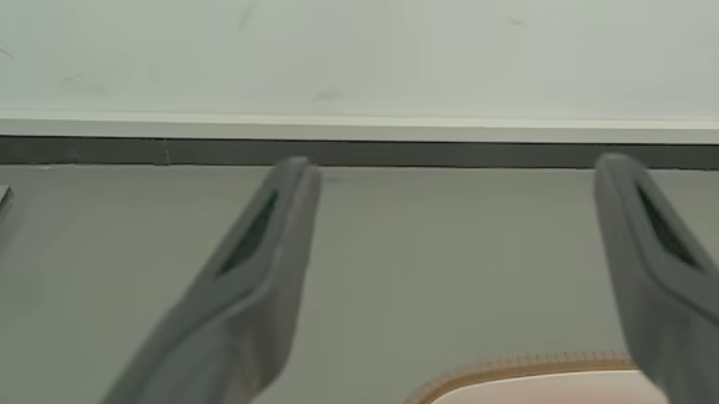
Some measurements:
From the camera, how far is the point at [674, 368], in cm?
I'd estimate 7.9 cm.
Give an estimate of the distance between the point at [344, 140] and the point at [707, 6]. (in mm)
Looks like 429 mm.
